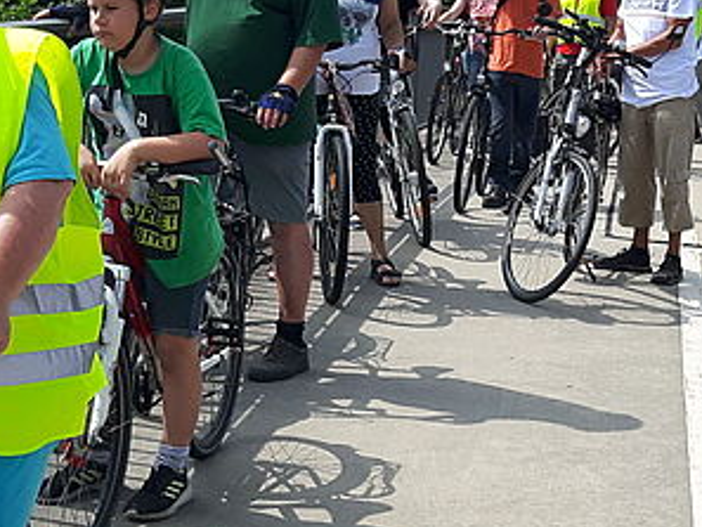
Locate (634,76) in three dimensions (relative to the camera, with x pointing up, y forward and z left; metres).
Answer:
(0.94, 9.30, -1.43)

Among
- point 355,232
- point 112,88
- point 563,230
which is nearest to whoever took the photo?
point 112,88

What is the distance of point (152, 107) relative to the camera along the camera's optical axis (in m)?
5.12

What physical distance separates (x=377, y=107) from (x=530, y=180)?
104cm

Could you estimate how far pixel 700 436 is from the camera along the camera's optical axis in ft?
20.7

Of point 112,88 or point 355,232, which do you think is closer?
point 112,88

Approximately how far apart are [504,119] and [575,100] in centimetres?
205

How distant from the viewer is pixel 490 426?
6399 mm

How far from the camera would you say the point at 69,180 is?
9.72 feet

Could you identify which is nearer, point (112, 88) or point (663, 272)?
point (112, 88)

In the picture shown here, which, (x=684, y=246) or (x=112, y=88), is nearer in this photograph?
(x=112, y=88)

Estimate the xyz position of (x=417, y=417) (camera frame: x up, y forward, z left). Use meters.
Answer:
(-0.54, 6.51, -0.23)

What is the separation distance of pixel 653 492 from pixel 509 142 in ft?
19.1

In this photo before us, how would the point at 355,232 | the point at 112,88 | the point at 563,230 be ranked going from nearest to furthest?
the point at 112,88
the point at 563,230
the point at 355,232

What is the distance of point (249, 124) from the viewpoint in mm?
6519

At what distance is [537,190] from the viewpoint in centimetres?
885

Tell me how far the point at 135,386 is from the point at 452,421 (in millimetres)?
1477

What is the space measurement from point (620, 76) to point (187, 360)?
15.8 ft

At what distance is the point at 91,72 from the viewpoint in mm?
5278

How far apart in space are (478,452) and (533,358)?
1493 mm

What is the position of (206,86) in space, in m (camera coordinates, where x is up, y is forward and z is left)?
(0.49, 5.14, 0.40)

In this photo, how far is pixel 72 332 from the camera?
3.11 m

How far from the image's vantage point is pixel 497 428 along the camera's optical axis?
6368 mm
